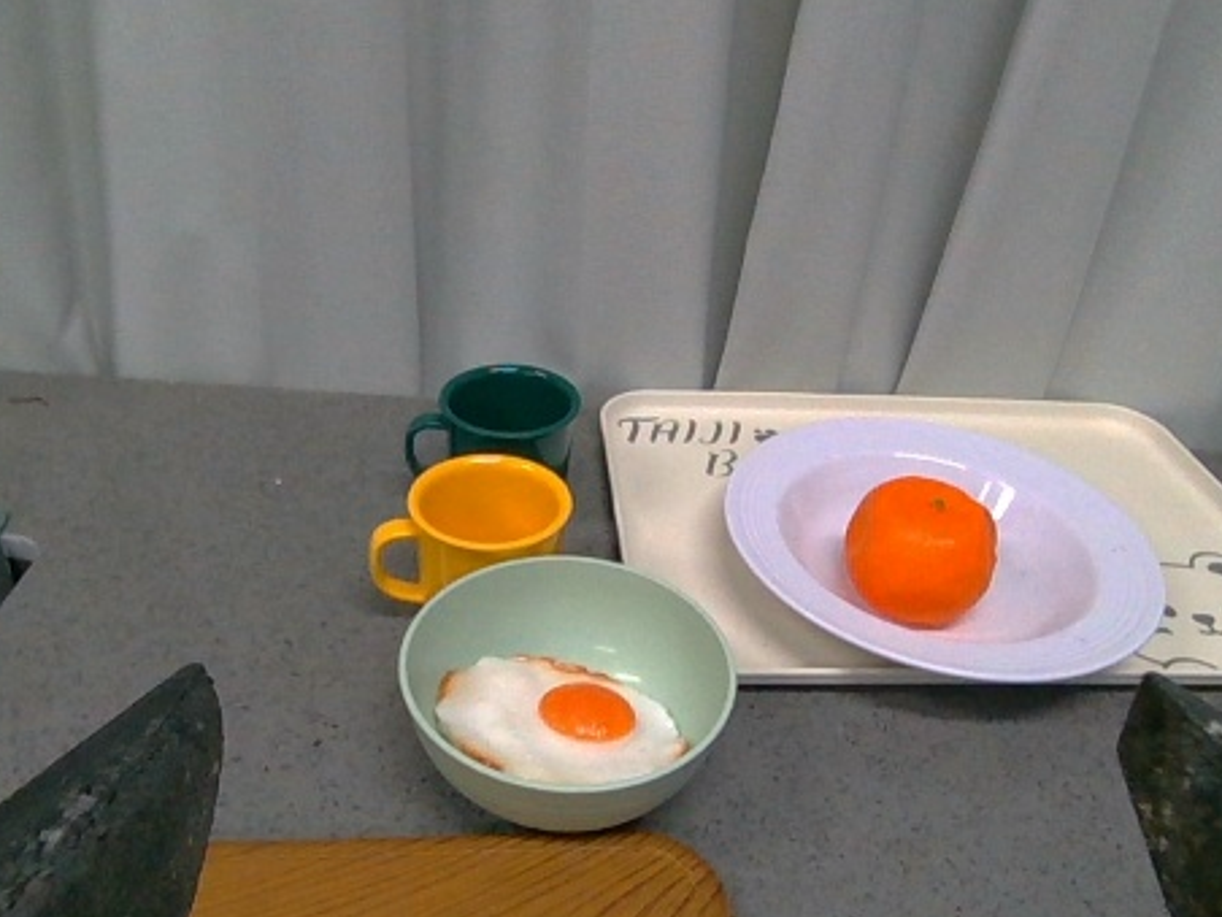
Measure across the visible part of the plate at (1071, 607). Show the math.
Actual size ≈ 22.5 cm
Opposite edges: (727, 487), (1161, 611)
Size in pixels = √((1161 - 727)² + (611 - 487)²) = 451 px
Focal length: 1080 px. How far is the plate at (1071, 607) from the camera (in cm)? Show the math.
Distance = focal length × actual size / size in pixels = 1080 × 22.5 / 451 = 53.9 cm
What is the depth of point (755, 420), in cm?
70.9
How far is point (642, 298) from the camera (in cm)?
68.1
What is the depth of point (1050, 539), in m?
0.605
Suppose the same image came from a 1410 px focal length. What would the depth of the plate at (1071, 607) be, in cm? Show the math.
Distance = focal length × actual size / size in pixels = 1410 × 22.5 / 451 = 70.3 cm
